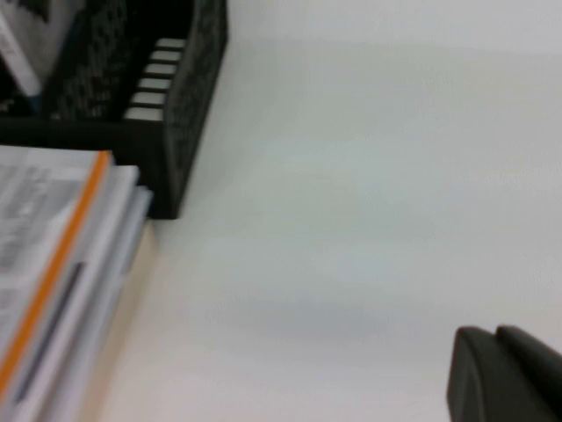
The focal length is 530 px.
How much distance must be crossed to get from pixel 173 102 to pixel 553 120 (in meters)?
0.356

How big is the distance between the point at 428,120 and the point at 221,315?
0.903 feet

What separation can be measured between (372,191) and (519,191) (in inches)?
4.79

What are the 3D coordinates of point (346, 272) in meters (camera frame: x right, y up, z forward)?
(0.050, -0.037, 0.394)

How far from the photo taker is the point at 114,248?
1.117 feet

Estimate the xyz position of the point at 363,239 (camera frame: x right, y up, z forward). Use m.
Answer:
(0.066, -0.013, 0.413)

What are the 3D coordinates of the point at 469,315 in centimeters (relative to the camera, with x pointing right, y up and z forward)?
(13.2, -6.4, 37.3)

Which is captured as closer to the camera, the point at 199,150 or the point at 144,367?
the point at 144,367

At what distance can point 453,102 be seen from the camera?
0.519 metres

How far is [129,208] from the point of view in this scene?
36.6 centimetres

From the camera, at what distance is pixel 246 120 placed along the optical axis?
49.9cm

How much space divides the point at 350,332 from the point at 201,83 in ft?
0.818

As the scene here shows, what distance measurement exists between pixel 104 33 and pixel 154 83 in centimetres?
7.7

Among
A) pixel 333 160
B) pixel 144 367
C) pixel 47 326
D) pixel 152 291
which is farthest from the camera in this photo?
pixel 333 160

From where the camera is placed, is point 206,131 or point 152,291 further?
point 206,131

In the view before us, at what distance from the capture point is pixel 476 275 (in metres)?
0.394

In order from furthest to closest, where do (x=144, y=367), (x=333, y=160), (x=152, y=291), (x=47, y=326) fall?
1. (x=333, y=160)
2. (x=152, y=291)
3. (x=144, y=367)
4. (x=47, y=326)

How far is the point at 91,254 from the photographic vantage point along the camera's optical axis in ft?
1.068

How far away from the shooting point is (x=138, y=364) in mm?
345

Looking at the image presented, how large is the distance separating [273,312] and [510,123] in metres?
0.298

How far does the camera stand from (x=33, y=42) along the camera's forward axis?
419 millimetres

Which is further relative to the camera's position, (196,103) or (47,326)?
(196,103)

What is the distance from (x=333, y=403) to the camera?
1.089ft
